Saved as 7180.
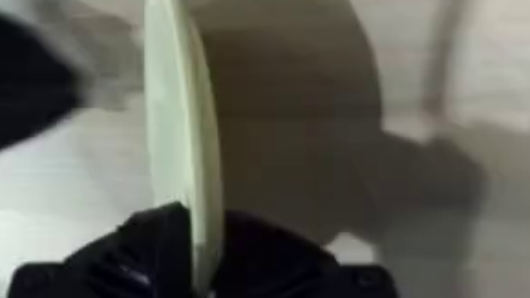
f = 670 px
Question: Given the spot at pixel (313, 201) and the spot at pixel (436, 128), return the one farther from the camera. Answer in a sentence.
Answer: The spot at pixel (313, 201) is further.

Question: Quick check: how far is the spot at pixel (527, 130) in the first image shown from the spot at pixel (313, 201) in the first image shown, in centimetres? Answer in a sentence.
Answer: It comes to 7.5 centimeters.

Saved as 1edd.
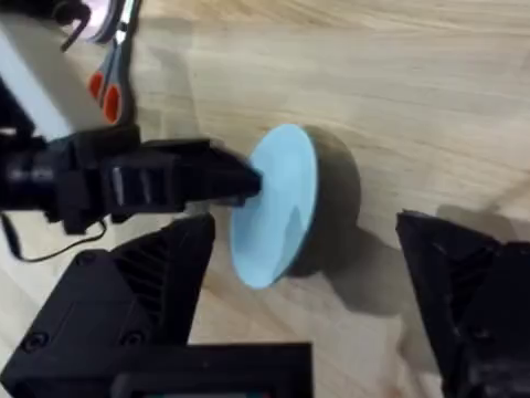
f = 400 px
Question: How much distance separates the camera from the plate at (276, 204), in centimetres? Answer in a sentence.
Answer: It's 28.4 centimeters away.

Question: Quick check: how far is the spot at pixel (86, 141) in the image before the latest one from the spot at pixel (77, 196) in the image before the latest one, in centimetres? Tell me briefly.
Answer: Somewhere around 3.1 centimeters.

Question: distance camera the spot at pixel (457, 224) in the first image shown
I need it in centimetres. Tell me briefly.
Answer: Roughly 21.2 centimeters from the viewpoint.

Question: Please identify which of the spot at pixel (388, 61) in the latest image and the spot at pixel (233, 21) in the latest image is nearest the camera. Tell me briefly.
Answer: Closer: the spot at pixel (388, 61) in the latest image

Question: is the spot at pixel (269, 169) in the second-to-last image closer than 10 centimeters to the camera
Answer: no

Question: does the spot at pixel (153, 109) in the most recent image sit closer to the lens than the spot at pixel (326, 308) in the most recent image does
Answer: no

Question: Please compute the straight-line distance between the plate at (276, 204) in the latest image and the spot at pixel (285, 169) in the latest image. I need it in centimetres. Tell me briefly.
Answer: roughly 2.6 centimeters

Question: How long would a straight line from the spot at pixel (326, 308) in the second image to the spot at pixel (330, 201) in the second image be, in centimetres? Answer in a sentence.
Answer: My estimate is 7.5 centimeters.

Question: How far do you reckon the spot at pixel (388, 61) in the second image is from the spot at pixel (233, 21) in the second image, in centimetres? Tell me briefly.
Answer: Approximately 15.5 centimeters.

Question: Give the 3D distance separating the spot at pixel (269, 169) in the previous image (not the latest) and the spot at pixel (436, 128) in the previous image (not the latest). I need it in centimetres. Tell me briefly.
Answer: Straight line: 6.3 centimeters.

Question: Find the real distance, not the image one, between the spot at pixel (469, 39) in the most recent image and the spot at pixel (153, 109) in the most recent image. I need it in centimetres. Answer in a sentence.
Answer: It comes to 29.9 centimeters.

